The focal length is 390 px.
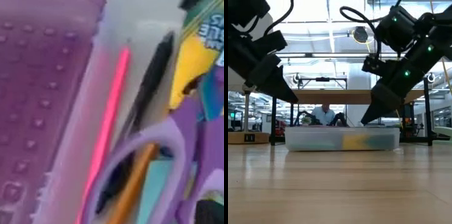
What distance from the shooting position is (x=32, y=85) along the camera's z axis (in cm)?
27.1

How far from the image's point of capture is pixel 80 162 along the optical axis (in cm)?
23.1

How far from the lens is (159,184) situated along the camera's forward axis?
0.197m

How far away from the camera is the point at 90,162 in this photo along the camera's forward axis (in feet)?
0.749

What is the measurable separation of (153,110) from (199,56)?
0.043m

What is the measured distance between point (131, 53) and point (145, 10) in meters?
0.049

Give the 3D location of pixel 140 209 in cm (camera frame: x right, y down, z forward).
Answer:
(1.4, 4.8, 19.2)

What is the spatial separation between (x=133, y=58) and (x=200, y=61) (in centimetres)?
7.3

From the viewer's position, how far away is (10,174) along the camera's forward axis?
0.226 metres

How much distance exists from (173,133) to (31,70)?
0.447 ft

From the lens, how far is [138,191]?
207 mm

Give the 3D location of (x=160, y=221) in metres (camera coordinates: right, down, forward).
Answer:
(0.021, 0.047, 0.170)

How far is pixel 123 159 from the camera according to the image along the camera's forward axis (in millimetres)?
210

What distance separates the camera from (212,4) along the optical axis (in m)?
0.247

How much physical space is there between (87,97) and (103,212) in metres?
0.081

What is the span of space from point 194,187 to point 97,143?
0.074 m

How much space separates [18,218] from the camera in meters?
0.208

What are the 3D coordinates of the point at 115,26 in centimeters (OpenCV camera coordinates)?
(0.2, -6.5, 30.9)
